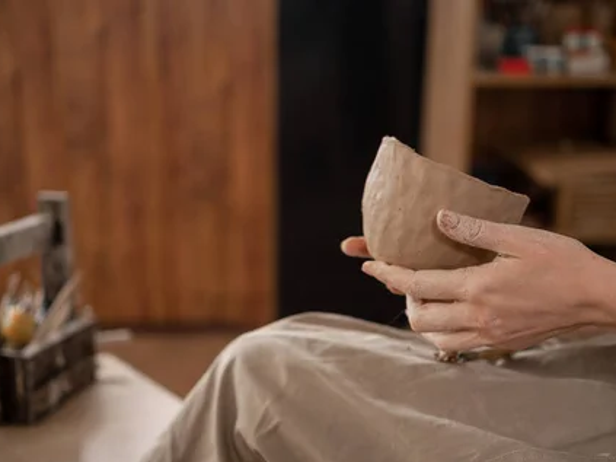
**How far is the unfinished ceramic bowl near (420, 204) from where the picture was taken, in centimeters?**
Its depth is about 99.7 cm.

